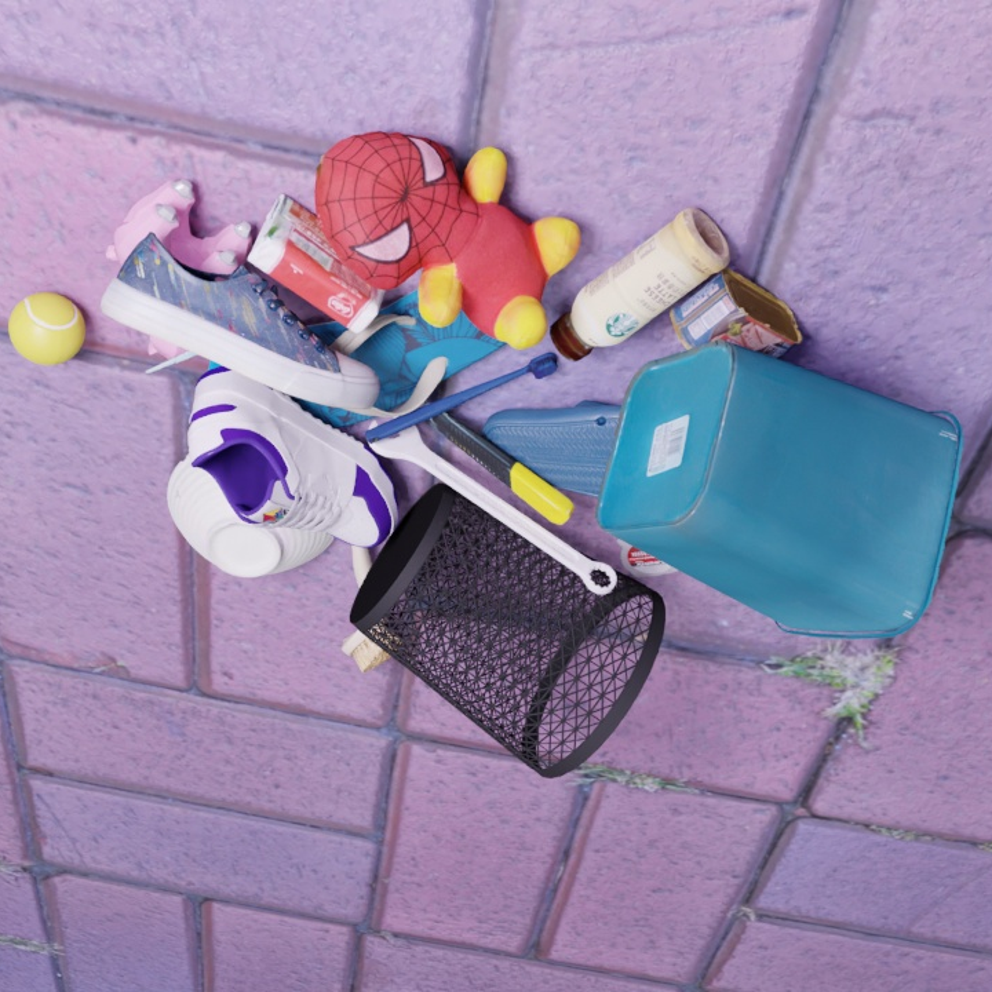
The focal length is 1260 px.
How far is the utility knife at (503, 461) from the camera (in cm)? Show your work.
Edge pixels: (435, 416), (570, 517)
True size parallel to the image plane ≈ 15.7 cm
Apparent size = √((570 - 435)² + (517 - 416)²) = 169 px
Depth = focal length × true size / apparent size = 1260 × 15.7 / 169 = 117.1 cm
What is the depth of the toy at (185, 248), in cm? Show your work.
Edge pixels: (241, 222), (150, 354)
True size parallel to the image plane ≈ 13.8 cm
Apparent size = √((241 - 150)² + (354 - 222)²) = 160 px
Depth = focal length × true size / apparent size = 1260 × 13.8 / 160 = 108.7 cm
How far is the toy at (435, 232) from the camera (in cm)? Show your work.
Edge pixels: (320, 161), (574, 258)
True size parallel to the image plane ≈ 21.5 cm
Apparent size = √((574 - 320)² + (258 - 161)²) = 272 px
Depth = focal length × true size / apparent size = 1260 × 21.5 / 272 = 99.6 cm
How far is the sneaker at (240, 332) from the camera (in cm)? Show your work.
Edge pixels: (116, 273), (379, 385)
True size parallel to the image plane ≈ 23.2 cm
Apparent size = √((379 - 116)² + (385 - 273)²) = 286 px
Depth = focal length × true size / apparent size = 1260 × 23.2 / 286 = 102.2 cm
